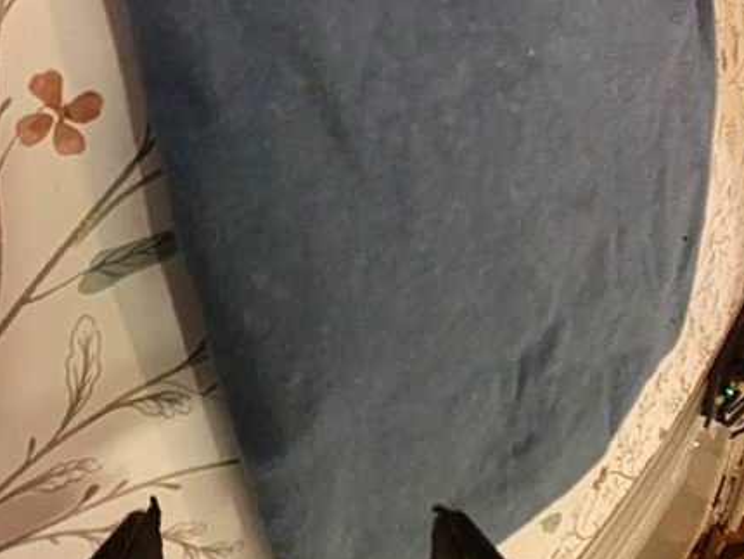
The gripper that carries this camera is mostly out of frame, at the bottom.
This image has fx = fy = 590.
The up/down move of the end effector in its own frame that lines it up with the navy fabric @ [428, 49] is 7.2 cm up.
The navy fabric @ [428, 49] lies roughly 10.4 cm from the fingertips.
